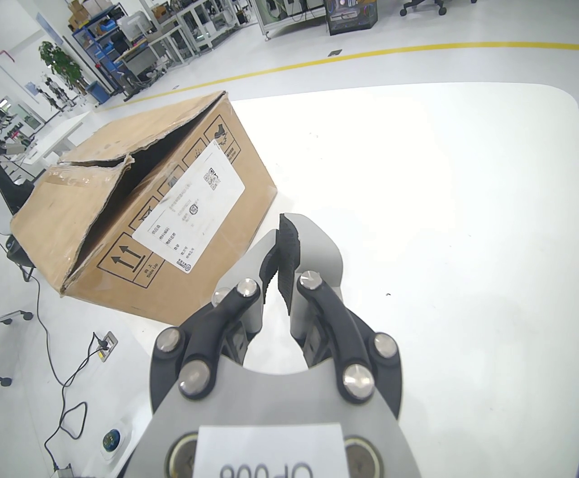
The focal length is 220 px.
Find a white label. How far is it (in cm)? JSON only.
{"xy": [182, 224], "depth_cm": 21.6}
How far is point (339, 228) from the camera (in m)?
0.278
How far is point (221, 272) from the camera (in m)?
0.272
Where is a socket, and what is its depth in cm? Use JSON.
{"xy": [109, 337], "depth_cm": 110.4}
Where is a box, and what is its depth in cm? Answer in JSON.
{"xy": [79, 221], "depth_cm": 17.0}
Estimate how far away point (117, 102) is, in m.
4.232
